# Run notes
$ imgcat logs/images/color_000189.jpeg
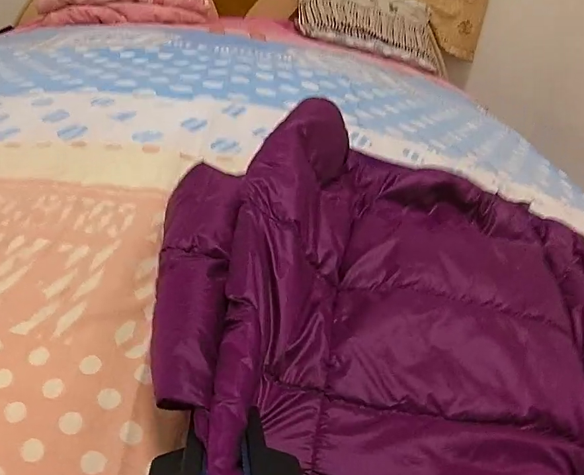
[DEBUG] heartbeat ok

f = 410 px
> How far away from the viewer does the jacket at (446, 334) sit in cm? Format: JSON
{"estimate_cm": 15.5}
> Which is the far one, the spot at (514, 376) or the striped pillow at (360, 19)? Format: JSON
{"estimate": "striped pillow at (360, 19)"}
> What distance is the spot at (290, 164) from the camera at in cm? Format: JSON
{"estimate_cm": 18.4}
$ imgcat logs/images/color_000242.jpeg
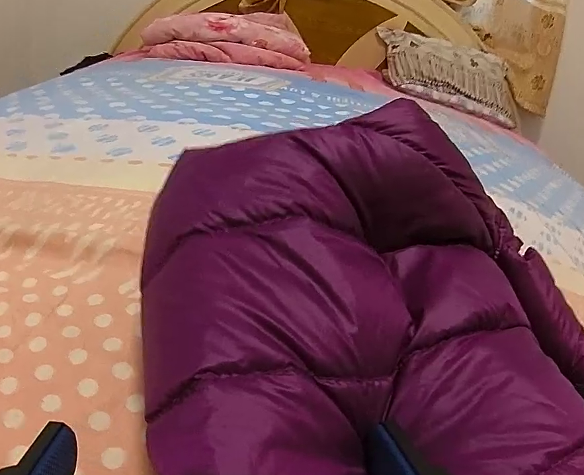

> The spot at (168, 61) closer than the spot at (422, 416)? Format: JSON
{"estimate": false}
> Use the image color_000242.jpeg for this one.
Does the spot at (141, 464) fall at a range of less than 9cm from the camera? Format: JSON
{"estimate": false}
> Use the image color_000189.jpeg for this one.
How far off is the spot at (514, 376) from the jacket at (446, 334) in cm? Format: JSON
{"estimate_cm": 3.6}
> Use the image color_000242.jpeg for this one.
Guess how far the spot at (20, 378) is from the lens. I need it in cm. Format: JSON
{"estimate_cm": 14.5}
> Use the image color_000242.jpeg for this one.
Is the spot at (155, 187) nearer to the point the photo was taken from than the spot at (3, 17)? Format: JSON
{"estimate": true}
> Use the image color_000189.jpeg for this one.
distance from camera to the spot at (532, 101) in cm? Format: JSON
{"estimate_cm": 177.9}
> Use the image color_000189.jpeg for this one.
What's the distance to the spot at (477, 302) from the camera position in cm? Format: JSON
{"estimate_cm": 17.8}
